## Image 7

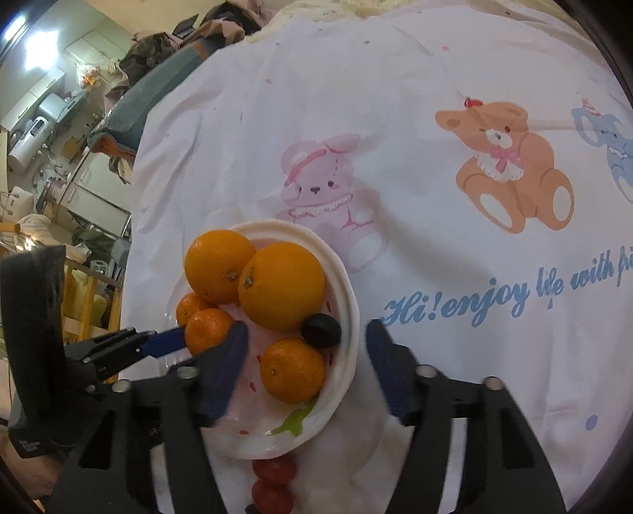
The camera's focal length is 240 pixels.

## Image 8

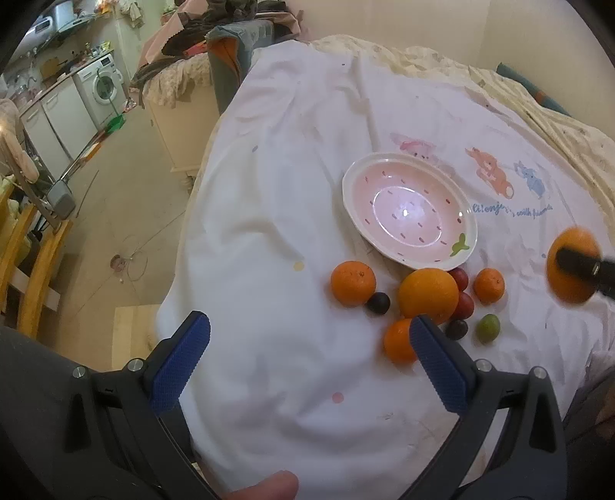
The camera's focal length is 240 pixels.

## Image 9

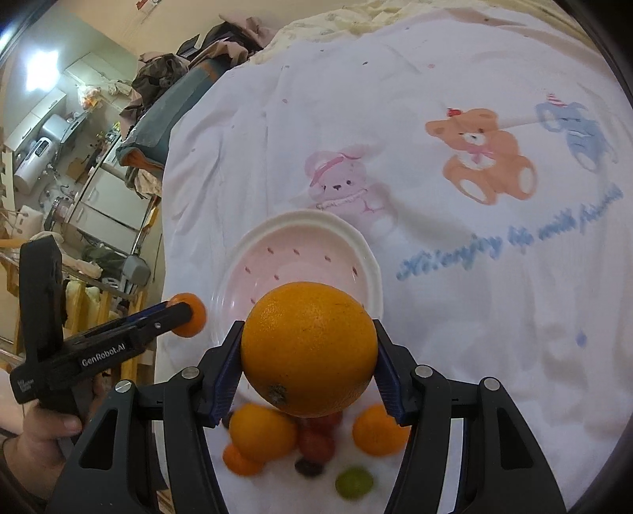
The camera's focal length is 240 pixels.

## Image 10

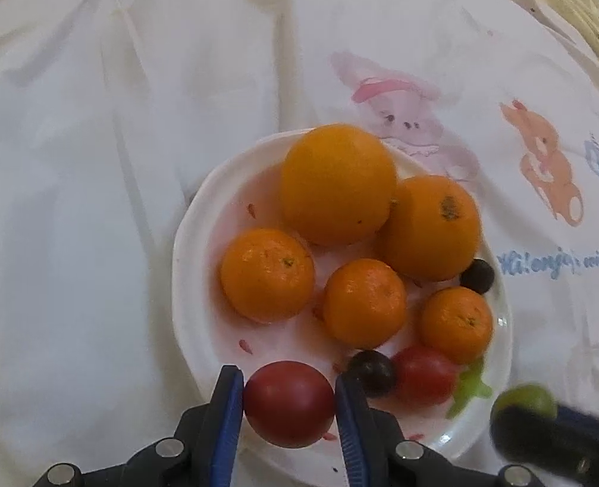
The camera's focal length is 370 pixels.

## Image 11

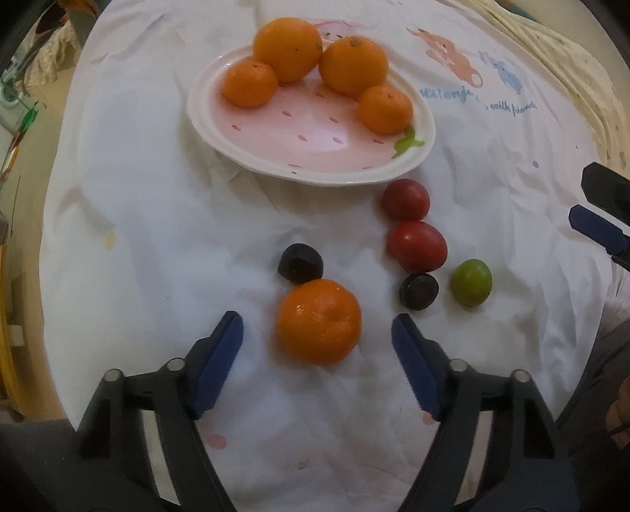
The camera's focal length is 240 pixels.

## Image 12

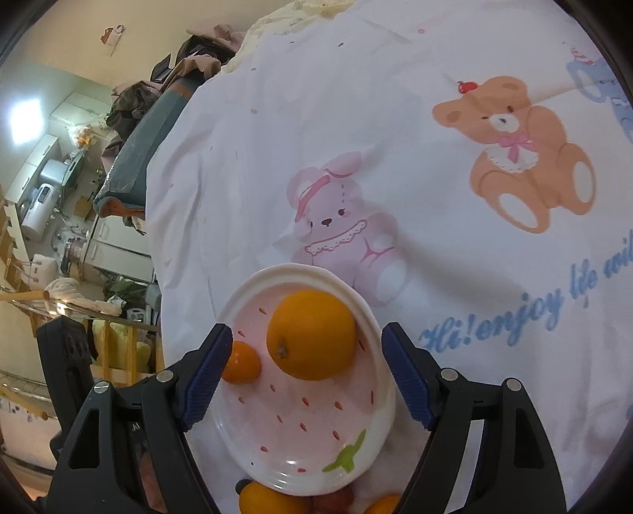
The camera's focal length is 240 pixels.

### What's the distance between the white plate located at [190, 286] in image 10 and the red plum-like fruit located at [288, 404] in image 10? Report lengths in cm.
Straight line: 7.0 cm.

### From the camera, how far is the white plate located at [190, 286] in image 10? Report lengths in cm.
Approximately 15.2 cm.

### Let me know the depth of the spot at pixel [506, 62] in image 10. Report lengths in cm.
About 35.0 cm from the camera.

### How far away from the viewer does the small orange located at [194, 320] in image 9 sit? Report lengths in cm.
Roughly 20.3 cm.

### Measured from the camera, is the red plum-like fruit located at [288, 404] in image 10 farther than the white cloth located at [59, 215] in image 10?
No.

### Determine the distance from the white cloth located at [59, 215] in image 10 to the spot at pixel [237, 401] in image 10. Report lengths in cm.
About 12.3 cm apart.

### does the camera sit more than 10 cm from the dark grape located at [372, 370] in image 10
Yes.

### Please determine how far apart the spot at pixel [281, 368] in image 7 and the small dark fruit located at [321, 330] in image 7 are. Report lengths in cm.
Around 3.4 cm.

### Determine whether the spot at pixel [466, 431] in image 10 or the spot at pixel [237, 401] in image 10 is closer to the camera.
The closer one is the spot at pixel [237, 401] in image 10.

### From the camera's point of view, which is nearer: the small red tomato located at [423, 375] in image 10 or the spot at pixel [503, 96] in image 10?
The nearer one is the small red tomato located at [423, 375] in image 10.

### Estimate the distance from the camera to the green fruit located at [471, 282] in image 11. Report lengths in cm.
Around 13.5 cm.

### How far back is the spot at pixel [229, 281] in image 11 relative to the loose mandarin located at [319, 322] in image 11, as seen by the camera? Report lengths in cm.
About 2.1 cm further away.

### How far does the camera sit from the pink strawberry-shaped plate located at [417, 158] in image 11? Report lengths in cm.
That's 14.8 cm.

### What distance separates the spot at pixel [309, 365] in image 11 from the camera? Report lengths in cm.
Roughly 12.2 cm.

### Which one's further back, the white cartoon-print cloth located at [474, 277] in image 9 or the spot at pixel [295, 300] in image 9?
That would be the white cartoon-print cloth located at [474, 277] in image 9.

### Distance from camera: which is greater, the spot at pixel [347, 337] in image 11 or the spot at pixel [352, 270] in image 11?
The spot at pixel [352, 270] in image 11 is more distant.

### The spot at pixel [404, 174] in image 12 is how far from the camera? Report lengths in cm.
I'd estimate 16.0 cm.

